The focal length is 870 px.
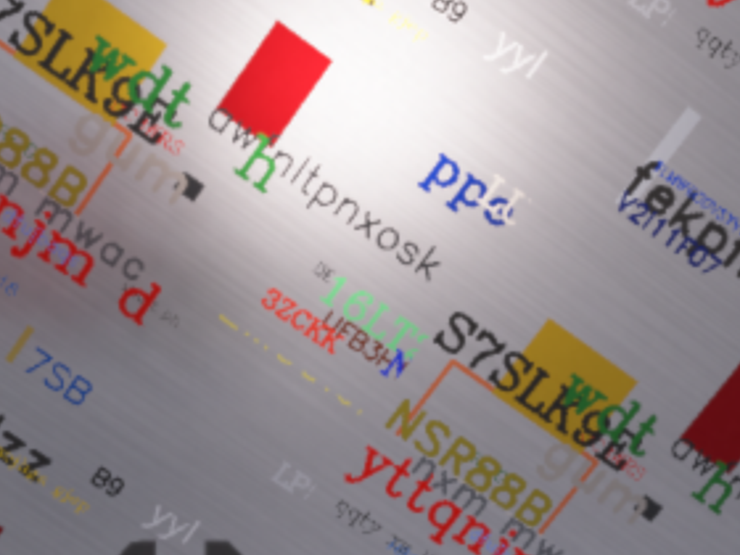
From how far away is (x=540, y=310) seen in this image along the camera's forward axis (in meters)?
0.252

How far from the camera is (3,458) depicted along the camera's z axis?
23.0 cm

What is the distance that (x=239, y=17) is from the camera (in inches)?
8.82

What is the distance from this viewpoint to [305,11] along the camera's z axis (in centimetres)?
22.7

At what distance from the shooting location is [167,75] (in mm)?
223
